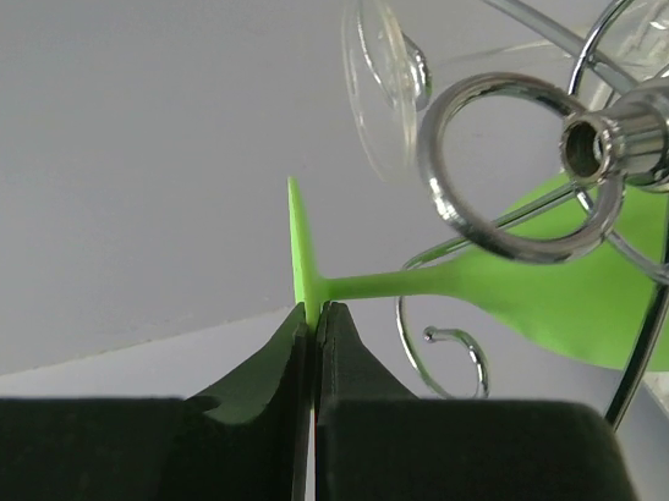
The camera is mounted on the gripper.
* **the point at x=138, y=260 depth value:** 48 cm
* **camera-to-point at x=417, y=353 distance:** 57 cm
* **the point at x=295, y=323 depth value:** 12 cm
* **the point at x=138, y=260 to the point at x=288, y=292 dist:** 18 cm
